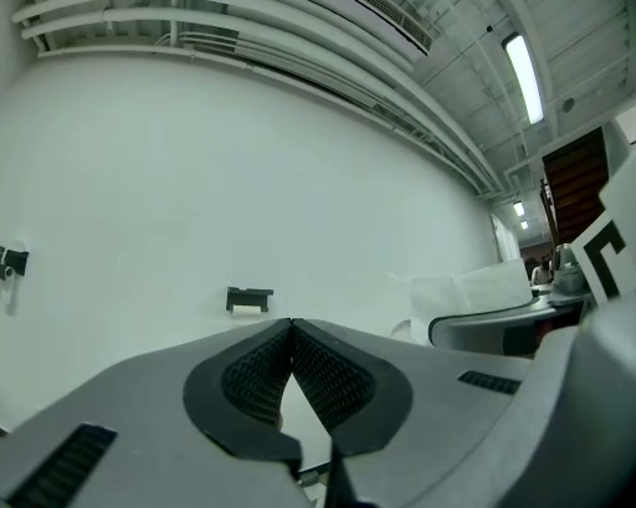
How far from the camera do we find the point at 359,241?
1160 millimetres

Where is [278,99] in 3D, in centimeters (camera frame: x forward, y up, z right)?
(103.8, 108.1, -24.6)

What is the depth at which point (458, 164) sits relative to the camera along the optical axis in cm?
216.6

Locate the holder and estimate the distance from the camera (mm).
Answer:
[249, 301], 762 mm

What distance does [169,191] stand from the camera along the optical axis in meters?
0.650

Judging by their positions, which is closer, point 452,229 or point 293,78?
point 293,78

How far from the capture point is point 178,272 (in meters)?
0.644

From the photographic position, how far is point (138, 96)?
1.810 feet

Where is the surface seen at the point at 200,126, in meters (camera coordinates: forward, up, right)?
(0.749, 0.690, -0.624)

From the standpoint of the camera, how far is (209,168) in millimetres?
757

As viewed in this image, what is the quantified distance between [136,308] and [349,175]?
4.585 ft

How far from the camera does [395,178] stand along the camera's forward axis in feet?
4.947

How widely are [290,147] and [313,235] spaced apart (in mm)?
568

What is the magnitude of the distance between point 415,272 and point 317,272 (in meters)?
0.885

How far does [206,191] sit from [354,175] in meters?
0.968

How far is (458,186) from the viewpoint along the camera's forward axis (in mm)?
2363

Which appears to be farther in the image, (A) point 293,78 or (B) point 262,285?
(A) point 293,78

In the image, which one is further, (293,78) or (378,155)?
(378,155)
